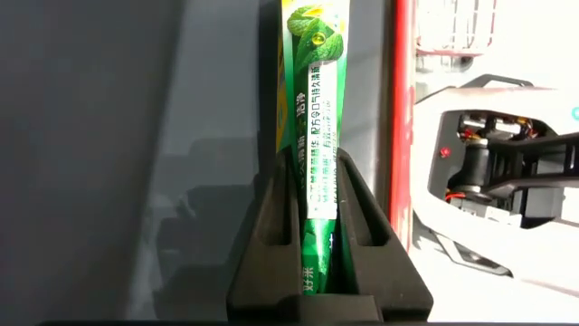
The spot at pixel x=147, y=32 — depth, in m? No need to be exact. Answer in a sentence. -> From the viewpoint of this photo, the spot at pixel x=147, y=32 is 0.21 m away.
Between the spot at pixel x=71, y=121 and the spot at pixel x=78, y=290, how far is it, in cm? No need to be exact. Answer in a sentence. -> The spot at pixel x=78, y=290 and the spot at pixel x=71, y=121 sit about 11 cm from each other.
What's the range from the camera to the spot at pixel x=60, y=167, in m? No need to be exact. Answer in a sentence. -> The spot at pixel x=60, y=167 is at a depth of 0.20 m.
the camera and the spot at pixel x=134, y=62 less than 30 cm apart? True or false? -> True
